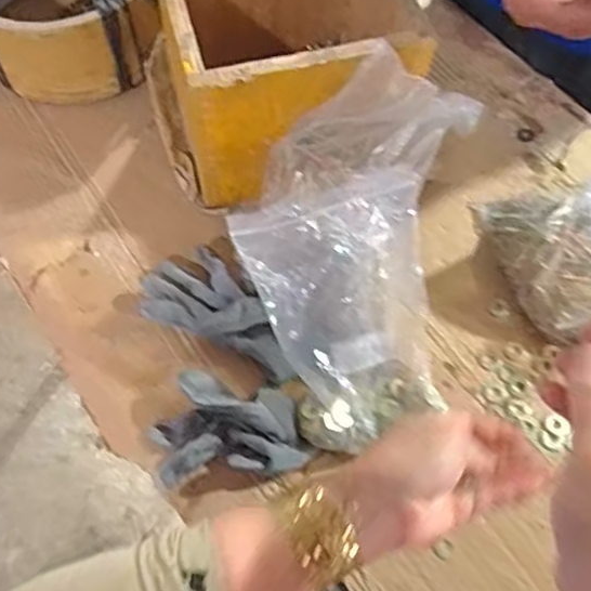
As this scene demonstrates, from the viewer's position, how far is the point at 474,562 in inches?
21.09

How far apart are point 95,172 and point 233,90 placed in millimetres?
230

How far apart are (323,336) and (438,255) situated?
0.166m

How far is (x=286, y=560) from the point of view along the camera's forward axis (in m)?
0.349

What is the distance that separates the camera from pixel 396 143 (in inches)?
23.06

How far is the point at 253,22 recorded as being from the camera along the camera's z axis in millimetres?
696

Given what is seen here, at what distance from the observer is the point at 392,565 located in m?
0.537

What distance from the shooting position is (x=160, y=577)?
13.12 inches

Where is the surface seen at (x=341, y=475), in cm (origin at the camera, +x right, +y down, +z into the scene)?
(2.6, 10.1, 38.1)

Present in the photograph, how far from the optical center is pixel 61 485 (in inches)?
54.42

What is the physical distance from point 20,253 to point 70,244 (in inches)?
2.14

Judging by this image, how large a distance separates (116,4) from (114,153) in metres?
0.150

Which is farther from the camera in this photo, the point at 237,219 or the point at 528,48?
the point at 528,48

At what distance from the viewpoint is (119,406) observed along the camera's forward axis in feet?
1.935

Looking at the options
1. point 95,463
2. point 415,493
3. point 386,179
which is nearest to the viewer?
point 415,493

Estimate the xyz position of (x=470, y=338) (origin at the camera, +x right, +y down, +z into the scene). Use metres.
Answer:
(0.160, 0.039, 0.627)

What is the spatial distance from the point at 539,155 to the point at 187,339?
0.425 metres

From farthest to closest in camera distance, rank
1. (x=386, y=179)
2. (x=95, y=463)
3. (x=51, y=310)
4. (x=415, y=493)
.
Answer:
(x=95, y=463) > (x=51, y=310) > (x=386, y=179) > (x=415, y=493)

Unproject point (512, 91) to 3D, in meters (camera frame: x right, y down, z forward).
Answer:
(0.248, -0.234, 0.775)

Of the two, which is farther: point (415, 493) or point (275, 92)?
point (275, 92)

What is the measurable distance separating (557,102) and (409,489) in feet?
1.838

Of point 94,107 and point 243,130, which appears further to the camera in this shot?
point 94,107

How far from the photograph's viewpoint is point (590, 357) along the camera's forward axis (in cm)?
30.0
